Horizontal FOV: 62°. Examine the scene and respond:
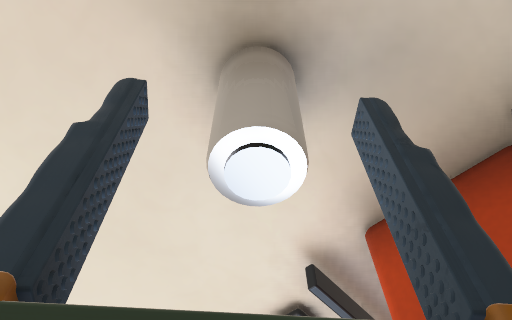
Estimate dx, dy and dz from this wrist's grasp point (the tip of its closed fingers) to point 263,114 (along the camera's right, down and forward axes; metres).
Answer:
(0.004, 0.002, 0.007)

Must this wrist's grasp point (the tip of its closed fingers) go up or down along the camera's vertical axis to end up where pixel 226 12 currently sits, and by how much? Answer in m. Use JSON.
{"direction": "up", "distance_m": 0.059}

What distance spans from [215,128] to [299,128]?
0.036m

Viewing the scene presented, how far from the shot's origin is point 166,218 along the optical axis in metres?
0.307

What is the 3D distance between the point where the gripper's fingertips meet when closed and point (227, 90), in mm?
41

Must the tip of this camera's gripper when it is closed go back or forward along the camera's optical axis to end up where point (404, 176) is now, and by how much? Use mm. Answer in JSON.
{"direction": "back", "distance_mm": 48}

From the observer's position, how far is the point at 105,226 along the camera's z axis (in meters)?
0.310

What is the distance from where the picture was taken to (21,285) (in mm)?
76

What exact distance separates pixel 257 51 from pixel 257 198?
0.293 feet

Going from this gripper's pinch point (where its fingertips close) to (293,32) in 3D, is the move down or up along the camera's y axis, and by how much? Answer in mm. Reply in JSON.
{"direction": "up", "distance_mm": 50}

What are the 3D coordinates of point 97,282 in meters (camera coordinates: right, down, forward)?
(-0.127, 0.098, 0.341)

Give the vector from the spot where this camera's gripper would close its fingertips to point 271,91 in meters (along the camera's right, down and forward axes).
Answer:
(0.008, -0.011, 0.027)

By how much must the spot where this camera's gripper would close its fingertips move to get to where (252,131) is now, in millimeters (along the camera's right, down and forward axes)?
(0, 9, 2)

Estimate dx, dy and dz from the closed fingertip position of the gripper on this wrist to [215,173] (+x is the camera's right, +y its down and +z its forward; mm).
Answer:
(-16, 26, 14)

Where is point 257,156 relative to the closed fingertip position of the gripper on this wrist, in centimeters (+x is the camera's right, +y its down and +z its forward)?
(0.2, 1.9, 0.5)

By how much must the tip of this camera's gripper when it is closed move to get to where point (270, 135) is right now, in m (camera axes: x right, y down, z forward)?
(0.007, 0.011, 0.003)

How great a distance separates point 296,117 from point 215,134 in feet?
0.124

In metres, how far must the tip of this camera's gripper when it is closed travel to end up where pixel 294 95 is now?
0.049

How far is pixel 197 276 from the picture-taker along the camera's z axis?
0.339m

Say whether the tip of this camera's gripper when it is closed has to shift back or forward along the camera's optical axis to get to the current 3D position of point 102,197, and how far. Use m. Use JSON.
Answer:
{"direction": "back", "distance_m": 0.053}
